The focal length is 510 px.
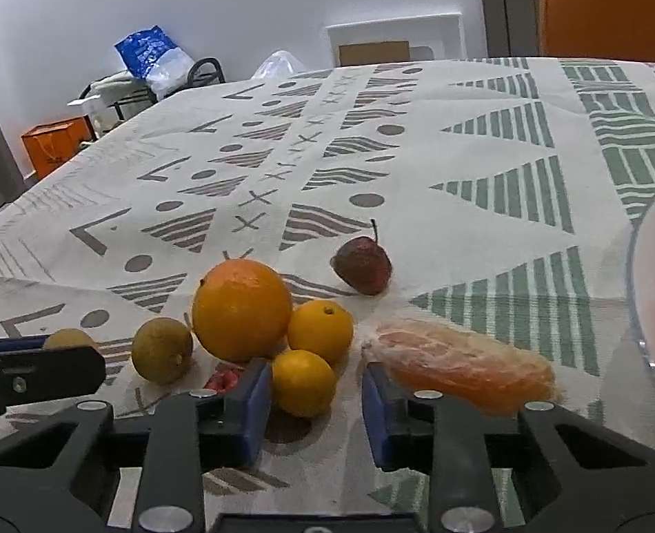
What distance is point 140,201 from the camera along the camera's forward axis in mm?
333

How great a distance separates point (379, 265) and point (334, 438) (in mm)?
77

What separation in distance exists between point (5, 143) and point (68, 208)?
2569mm

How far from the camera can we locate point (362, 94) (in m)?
0.41

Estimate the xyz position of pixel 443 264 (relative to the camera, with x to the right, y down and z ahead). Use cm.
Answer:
(5.1, -0.1, 22.5)

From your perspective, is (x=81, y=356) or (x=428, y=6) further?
(x=428, y=6)

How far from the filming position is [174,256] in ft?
0.92

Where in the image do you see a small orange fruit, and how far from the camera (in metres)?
[302,383], 0.168 metres

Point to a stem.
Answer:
(376, 233)

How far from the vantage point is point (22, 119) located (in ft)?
7.83

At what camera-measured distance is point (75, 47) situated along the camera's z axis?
6.575 ft

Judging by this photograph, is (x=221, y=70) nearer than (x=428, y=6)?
No

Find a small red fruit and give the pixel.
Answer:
(225,381)

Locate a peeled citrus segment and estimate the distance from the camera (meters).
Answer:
(462, 366), 0.156 meters

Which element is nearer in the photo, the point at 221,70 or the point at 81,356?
the point at 81,356

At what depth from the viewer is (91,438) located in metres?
0.07

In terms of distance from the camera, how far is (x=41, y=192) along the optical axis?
0.41m

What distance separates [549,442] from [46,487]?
76mm

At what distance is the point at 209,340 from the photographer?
194 mm

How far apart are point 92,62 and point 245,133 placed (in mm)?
2067

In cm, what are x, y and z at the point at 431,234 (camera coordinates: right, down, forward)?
(5.0, -1.5, 24.4)
